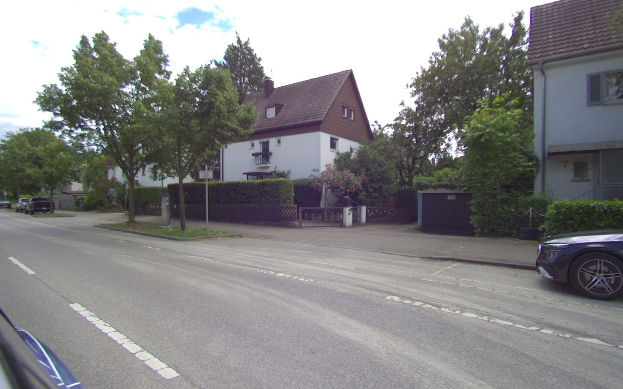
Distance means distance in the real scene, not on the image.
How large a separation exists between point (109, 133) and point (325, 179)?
37.7 ft

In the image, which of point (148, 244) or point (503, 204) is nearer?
point (148, 244)

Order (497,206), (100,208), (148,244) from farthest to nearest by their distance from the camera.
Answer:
(100,208)
(497,206)
(148,244)

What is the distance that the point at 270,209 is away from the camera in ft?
53.3

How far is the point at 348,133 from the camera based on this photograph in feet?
82.4

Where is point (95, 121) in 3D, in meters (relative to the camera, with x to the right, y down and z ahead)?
(-11.97, -3.95, 17.99)

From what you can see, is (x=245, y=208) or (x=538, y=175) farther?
(x=245, y=208)

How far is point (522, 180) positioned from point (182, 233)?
14.2 m

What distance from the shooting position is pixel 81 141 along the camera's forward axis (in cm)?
1769

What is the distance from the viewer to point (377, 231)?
14422 mm

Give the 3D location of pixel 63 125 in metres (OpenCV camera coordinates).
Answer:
(-12.12, -3.30, 15.85)

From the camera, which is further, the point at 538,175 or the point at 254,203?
the point at 254,203

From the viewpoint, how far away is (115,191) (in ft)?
109

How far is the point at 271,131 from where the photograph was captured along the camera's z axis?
24.3 meters

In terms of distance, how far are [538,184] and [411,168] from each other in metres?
16.9

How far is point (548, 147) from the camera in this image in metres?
12.7

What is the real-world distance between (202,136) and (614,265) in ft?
43.3

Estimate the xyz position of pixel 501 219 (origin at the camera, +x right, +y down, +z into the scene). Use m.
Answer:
(6.95, 0.89, 12.07)

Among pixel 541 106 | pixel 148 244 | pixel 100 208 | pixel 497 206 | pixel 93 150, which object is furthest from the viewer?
pixel 100 208

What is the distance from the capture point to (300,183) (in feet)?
65.6

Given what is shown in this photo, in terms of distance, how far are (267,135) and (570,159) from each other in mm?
18027

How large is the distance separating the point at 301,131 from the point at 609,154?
1599 cm

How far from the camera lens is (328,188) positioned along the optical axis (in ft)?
67.2
